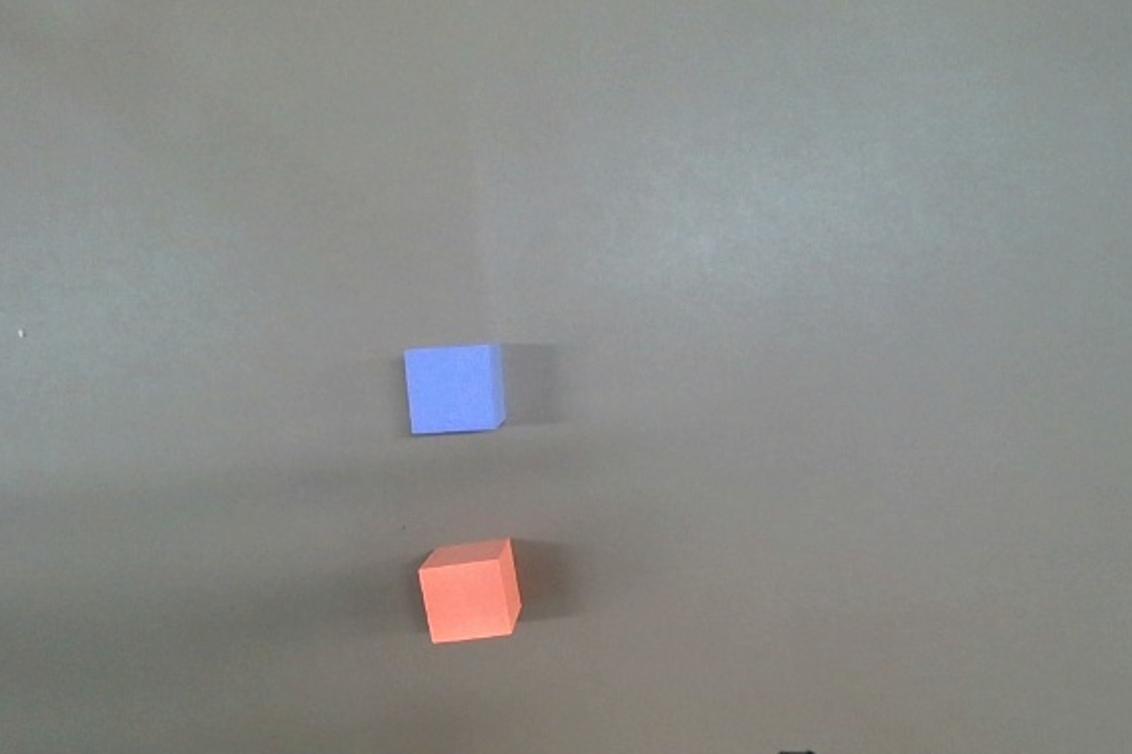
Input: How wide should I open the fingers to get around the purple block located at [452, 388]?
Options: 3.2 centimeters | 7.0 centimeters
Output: 7.0 centimeters
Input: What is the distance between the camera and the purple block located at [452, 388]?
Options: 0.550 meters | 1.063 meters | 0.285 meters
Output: 0.550 meters
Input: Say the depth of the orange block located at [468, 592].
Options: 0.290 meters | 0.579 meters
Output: 0.579 meters
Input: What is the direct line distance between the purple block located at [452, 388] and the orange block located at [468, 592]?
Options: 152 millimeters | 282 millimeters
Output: 152 millimeters
